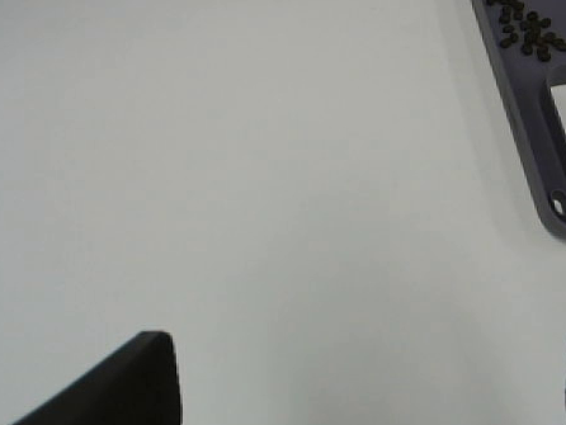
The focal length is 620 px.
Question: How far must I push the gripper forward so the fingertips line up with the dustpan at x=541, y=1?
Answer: 0.413 metres

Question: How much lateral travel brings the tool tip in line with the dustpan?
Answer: Right by 0.142 metres

